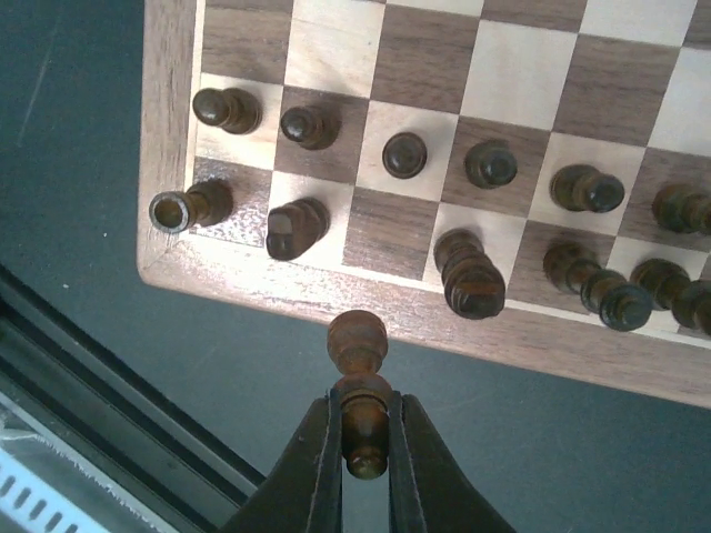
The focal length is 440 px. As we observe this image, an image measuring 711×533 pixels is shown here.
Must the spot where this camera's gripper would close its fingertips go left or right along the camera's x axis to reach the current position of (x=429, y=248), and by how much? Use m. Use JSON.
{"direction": "right", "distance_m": 0.026}

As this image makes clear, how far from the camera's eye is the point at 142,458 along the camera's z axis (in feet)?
0.754

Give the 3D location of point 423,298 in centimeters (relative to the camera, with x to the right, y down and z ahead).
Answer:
(2.7, 1.1, 16.3)

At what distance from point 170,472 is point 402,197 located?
0.192 meters

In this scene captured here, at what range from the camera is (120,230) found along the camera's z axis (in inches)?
7.87

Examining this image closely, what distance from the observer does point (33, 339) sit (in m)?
0.222

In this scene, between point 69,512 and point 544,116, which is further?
point 69,512

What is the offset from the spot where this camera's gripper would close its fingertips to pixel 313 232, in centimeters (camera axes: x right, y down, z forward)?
(-1.5, -4.5, 4.6)

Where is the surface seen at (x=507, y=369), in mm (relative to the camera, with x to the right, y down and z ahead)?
(69, 45, 191)

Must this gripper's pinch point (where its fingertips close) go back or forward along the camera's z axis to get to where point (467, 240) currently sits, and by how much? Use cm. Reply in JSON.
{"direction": "forward", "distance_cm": 5.1}

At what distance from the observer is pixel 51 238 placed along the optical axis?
20.6 centimetres

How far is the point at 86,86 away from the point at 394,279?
0.156 meters

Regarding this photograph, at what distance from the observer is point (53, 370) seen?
224 mm

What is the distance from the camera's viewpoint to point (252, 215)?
16.5 centimetres

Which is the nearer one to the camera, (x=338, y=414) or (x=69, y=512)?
(x=338, y=414)

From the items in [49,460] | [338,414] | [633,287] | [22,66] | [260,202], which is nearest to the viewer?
[338,414]

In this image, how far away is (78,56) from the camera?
183 mm

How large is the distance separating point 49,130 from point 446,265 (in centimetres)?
18.6

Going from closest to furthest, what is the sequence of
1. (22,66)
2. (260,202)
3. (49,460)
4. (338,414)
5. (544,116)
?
1. (338,414)
2. (544,116)
3. (260,202)
4. (22,66)
5. (49,460)

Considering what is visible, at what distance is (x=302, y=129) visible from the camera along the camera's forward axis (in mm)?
128

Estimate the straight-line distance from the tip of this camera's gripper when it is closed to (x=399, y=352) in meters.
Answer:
0.102

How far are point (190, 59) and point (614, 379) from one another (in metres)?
0.194

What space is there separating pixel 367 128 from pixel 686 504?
218 mm

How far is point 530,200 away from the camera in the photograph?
0.488 feet

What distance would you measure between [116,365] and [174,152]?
121mm

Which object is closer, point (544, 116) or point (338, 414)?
point (338, 414)

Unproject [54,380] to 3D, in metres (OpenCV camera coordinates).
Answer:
(-0.155, 0.059, 0.225)
